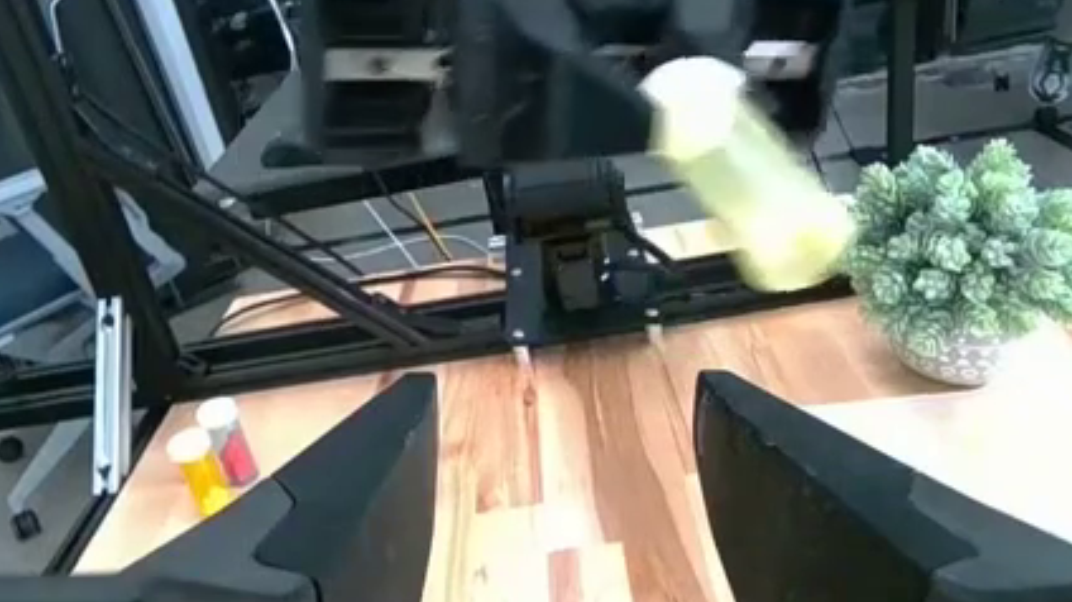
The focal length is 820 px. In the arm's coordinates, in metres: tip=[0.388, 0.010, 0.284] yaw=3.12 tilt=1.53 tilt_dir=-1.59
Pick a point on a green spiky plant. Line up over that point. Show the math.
Green spiky plant: at (974, 264)
Going straight down, the gripper lands: below the picture
Offset right in the picture ≈ 0.235 m
Offset up in the picture ≈ 0.335 m
Picture right, in the arm's axes = (cos(yaw), sin(yaw)) = (cos(3.12), sin(3.12)) = (-1.000, 0.022)
Picture up, in the arm's axes = (-sin(yaw), cos(yaw)) = (-0.022, -1.000)
Move = offset right × picture right + offset up × picture up = 0.235 × (-1.000, 0.022) + 0.335 × (-0.022, -1.000) = (-0.242, -0.330) m
Goal = tip + move = (0.388, 0.010) + (-0.242, -0.330) = (0.146, -0.320) m
Distance to move = √((-0.242)² + (-0.330)²) = 0.409 m
Lined up before the move (within 0.02 m)? 0.409 ≥ 0.02, so no
